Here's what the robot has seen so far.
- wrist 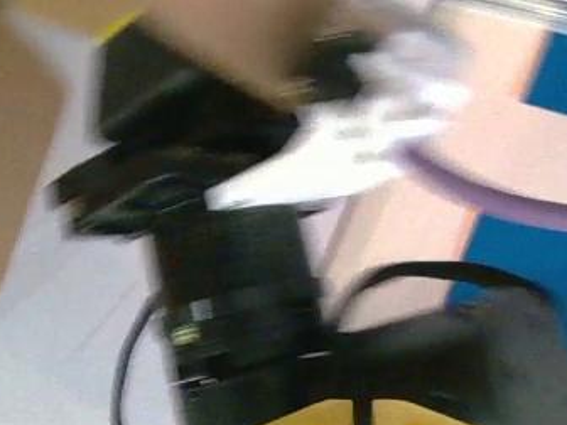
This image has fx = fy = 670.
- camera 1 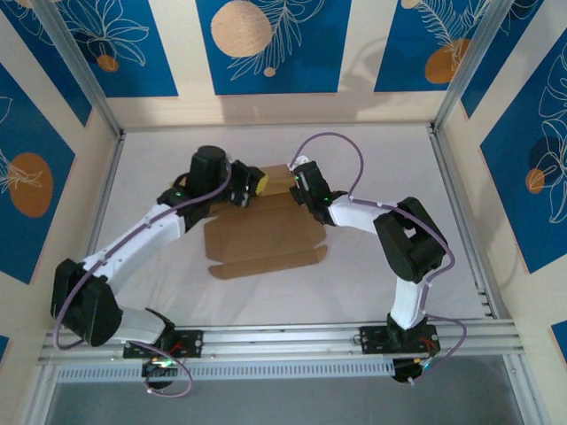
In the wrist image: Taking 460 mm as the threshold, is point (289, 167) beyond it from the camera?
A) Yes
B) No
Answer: B) No
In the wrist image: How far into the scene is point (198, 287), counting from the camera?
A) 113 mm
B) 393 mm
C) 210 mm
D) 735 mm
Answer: C) 210 mm
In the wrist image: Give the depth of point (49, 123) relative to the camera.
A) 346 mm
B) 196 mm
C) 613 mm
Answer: A) 346 mm
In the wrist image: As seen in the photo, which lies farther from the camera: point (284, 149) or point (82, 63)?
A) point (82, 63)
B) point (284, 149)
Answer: A) point (82, 63)
